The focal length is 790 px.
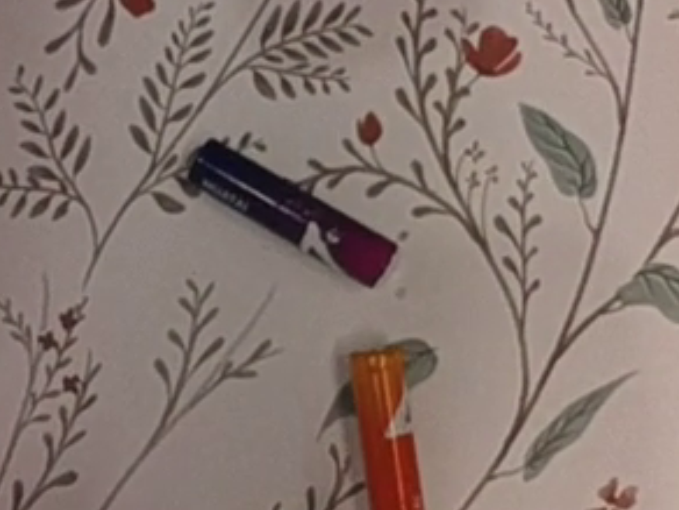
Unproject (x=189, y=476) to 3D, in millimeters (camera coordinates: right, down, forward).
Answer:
(-30, 44, 153)

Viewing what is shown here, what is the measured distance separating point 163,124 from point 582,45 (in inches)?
3.67

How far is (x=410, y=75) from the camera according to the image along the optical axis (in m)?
0.165

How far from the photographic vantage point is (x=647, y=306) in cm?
15.9

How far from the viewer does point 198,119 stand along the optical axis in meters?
0.163

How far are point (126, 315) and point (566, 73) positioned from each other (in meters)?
0.107

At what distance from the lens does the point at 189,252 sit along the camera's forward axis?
0.522ft

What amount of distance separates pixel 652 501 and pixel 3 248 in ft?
0.482

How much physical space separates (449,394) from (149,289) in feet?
0.209

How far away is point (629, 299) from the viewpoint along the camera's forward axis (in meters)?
0.159

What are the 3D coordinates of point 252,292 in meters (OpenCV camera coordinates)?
(-0.017, 0.007, 0.158)

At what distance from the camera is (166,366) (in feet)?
0.511

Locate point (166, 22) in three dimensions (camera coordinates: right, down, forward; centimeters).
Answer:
(-3.8, -5.0, 16.6)

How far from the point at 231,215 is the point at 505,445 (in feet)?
0.238

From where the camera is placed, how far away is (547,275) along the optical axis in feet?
0.524

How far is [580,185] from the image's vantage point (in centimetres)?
16.2

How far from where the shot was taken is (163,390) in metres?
0.155

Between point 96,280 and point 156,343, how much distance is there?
1.8 cm
